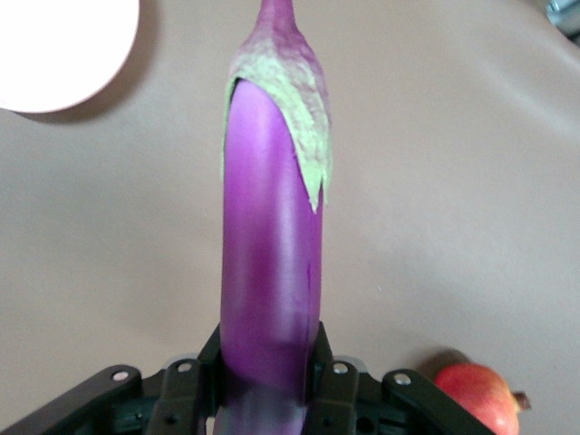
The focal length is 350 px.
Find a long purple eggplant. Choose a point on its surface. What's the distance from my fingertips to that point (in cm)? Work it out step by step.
Where the fingertips would meet: at (270, 354), depth ≈ 16.4 cm
Long purple eggplant: at (276, 147), depth ≈ 10.5 cm
Forward = object depth - fingertip depth = 10.5 - 16.4 = -5.9 cm
Right of the fingertips ≈ 0.6 cm
Down from the fingertips ≈ -8.4 cm
Total distance = sqrt(forward^2 + right^2 + down^2) = sqrt((-5.9)^2 + 0.6^2 + (-8.4)^2) = 10.3 cm
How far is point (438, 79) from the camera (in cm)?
35.4
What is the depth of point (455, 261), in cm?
37.6
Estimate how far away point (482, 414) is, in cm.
32.0
